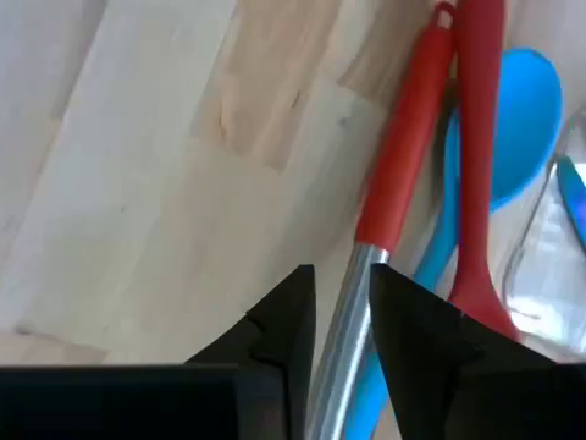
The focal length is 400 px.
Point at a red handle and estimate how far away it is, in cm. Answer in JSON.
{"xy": [420, 97], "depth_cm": 18.2}
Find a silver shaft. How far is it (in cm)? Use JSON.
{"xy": [331, 386], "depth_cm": 17.2}
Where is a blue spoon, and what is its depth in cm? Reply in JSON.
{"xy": [529, 121], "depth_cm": 19.9}
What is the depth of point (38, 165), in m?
0.144
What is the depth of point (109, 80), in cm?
15.0
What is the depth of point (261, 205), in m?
0.174
